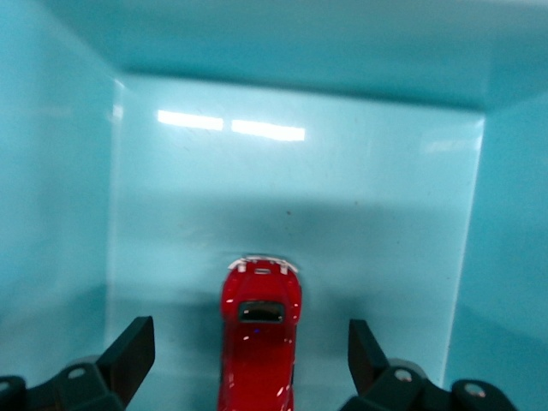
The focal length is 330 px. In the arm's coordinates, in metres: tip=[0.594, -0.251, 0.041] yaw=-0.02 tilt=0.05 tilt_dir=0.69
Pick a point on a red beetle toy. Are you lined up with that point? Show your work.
Red beetle toy: at (259, 343)
Where the gripper would land: (254, 322)
Error right in the image ≈ 0.002 m
Error up in the image ≈ -0.013 m
Image right, in the arm's axes = (cos(yaw), sin(yaw)) = (cos(-0.02), sin(-0.02)) = (1.000, -0.020)
Image up, in the arm's axes = (-sin(yaw), cos(yaw)) = (0.020, 1.000)
Move = error right × image right + error up × image up = 0.002 × (1.000, -0.020) + (-0.013) × (0.020, 1.000) = (0.002, -0.013) m
Target = tip + move = (0.594, -0.251) + (0.002, -0.013) = (0.596, -0.264) m
Length of the move = √(0.002² + (-0.013)²) = 0.013 m
Lined up (within 0.02 m)? 0.013 < 0.02, so yes
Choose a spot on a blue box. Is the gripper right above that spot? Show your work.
Blue box: at (51, 171)
Where the gripper would land: (254, 322)
Error right in the image ≈ -0.088 m
Error up in the image ≈ 0.078 m
Image right, in the arm's axes = (cos(yaw), sin(yaw)) = (cos(-0.02), sin(-0.02)) = (1.000, -0.020)
Image up, in the arm's axes = (-sin(yaw), cos(yaw)) = (0.020, 1.000)
Move = error right × image right + error up × image up = -0.088 × (1.000, -0.020) + 0.078 × (0.020, 1.000) = (-0.086, 0.080) m
Target = tip + move = (0.594, -0.251) + (-0.086, 0.080) = (0.508, -0.171) m
Length of the move = √((-0.086)² + 0.080²) = 0.117 m
Lined up (within 0.02 m)? 0.117 ≥ 0.02, so no
